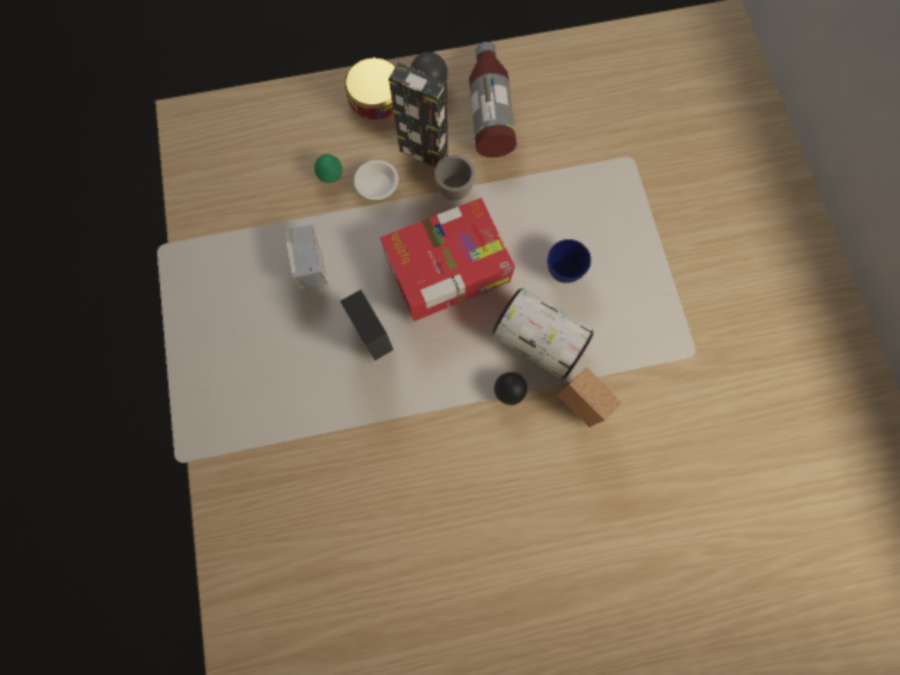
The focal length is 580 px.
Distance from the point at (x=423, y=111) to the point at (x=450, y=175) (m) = 0.121
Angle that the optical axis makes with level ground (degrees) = 75
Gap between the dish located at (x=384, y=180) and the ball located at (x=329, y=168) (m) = 0.019
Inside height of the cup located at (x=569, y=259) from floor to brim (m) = 0.040
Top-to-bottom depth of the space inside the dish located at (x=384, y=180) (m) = 0.013
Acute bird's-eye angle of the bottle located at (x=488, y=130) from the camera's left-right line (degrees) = 86
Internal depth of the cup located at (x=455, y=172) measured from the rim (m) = 0.036
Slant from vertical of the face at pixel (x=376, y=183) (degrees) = 90
